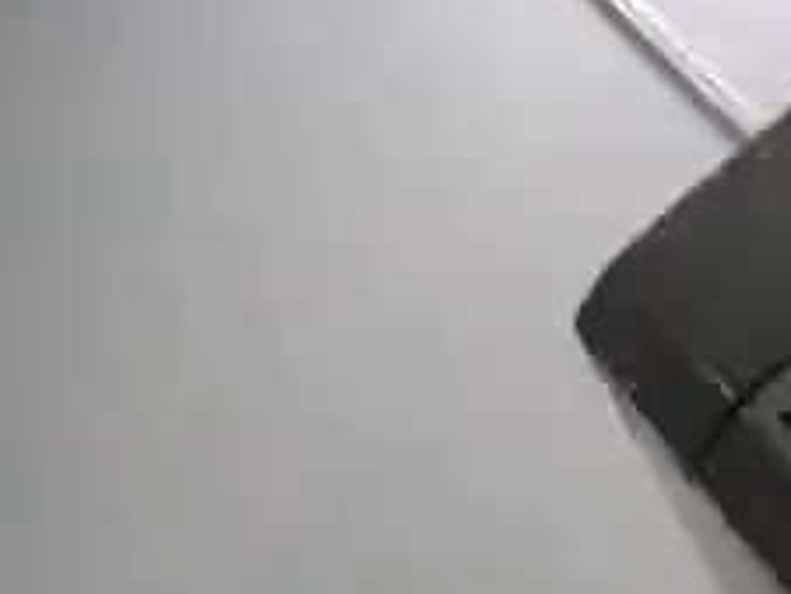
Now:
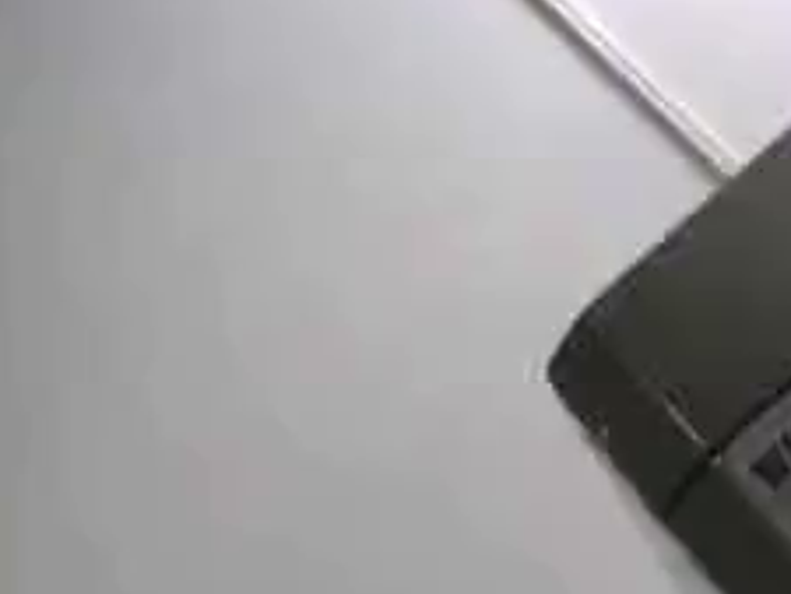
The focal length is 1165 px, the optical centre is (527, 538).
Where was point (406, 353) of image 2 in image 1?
[431, 320]
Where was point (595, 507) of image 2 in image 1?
[619, 477]
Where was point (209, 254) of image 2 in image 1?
[236, 220]
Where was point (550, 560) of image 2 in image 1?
[572, 529]
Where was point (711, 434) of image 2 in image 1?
[739, 383]
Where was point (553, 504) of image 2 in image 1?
[576, 473]
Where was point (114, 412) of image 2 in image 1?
[139, 377]
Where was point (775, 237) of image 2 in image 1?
out of view
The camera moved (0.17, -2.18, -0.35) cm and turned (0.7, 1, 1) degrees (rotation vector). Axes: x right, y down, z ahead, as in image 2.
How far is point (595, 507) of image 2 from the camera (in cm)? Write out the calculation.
In image 1: (619, 477)
Lens distortion: small
Without the rotation = (619, 477) rotated by (-0.7, -1, -1) degrees = (598, 490)
Parallax in y = 490 - 507 = -17 px
Pixels from centre = 490 - 538 = -48 px
Depth = (focal length * move down - pixels from centre * move ahead) / parallax = (1165 * (-2.18) - (-48) * (-0.35)) / (-17) = (-2539.7 - 16.8) / (-17) = -2556.5 / (-17) = 150.4 cm
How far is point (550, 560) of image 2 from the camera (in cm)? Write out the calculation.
In image 1: (572, 529)
Lens distortion: small
Without the rotation = (572, 529) rotated by (-0.7, -1, -1) degrees = (552, 543)
Parallax in y = 543 - 560 = -17 px
Pixels from centre = 543 - 538 = 5 px
Depth = (focal length * move down - pixels from centre * move ahead) / parallax = (1165 * (-2.18) - 5 * (-0.35)) / (-17) = (-2539.7 - (-1.75)) / (-17) = -2537.95 / (-17) = 149.3 cm
